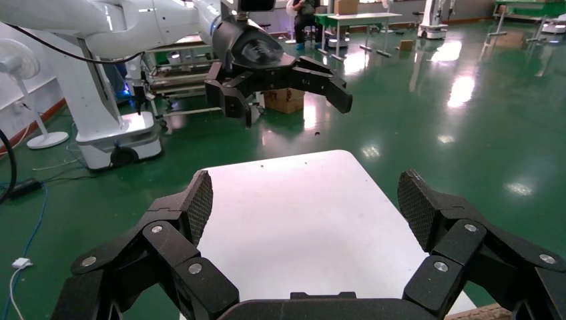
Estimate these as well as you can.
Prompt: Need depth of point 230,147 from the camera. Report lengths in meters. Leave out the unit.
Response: 2.25

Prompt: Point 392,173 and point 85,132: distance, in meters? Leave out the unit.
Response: 2.01

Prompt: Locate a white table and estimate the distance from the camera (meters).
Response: 300,221, 0.78 meters

